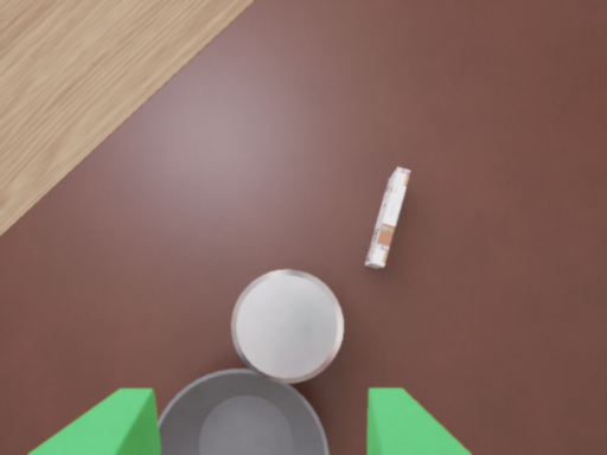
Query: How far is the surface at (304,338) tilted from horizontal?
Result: approx. 0 deg
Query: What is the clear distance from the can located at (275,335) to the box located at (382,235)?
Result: approx. 4 centimeters
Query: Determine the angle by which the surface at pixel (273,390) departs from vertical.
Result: approx. 33 deg
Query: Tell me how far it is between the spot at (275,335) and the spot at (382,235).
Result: approx. 12 centimeters
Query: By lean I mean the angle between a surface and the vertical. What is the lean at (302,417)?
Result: approx. 32 deg
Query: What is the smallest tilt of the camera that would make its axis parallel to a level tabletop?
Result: approx. 84 deg
